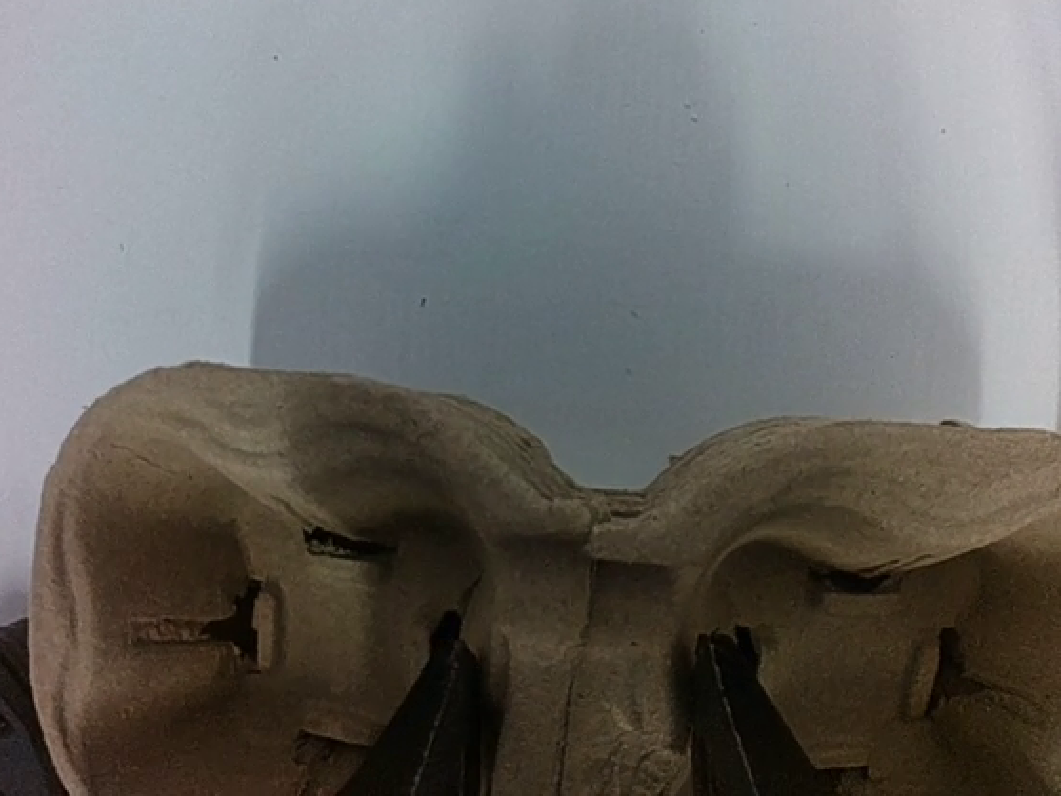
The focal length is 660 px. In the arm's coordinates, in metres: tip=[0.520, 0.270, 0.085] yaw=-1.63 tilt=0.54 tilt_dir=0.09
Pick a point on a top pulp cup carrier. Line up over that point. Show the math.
Top pulp cup carrier: pixel (585, 549)
Where the gripper would land: (586, 673)
Offset right in the image ≈ 0.002 m
Offset up in the image ≈ 0.023 m
Image right, in the arm's axes = (cos(yaw), sin(yaw)) = (cos(-1.63), sin(-1.63)) = (-0.059, -0.998)
Image up, in the arm's axes = (-sin(yaw), cos(yaw)) = (0.998, -0.059)
Move = offset right × image right + offset up × image up = 0.002 × (-0.059, -0.998) + 0.023 × (0.998, -0.059) = (0.023, -0.003) m
Goal = tip + move = (0.520, 0.270) + (0.023, -0.003) = (0.543, 0.267) m
Length of the move = √(0.023² + (-0.003)²) = 0.023 m
Lined up before the move (within 0.02 m)? 0.023 ≥ 0.02, so no
